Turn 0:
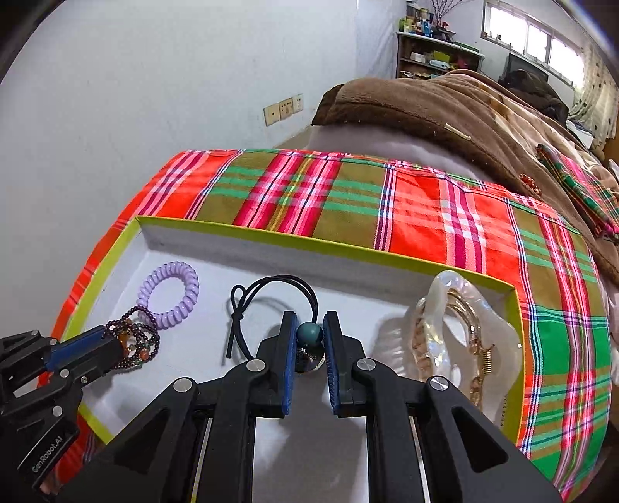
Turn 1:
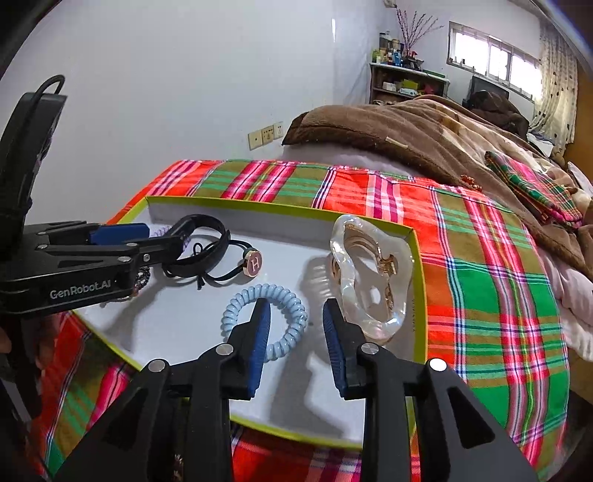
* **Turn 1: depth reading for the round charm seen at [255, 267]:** 17.2 centimeters.
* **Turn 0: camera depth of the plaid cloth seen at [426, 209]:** 17.3 centimeters.
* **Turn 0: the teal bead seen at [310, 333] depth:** 11.2 centimeters.
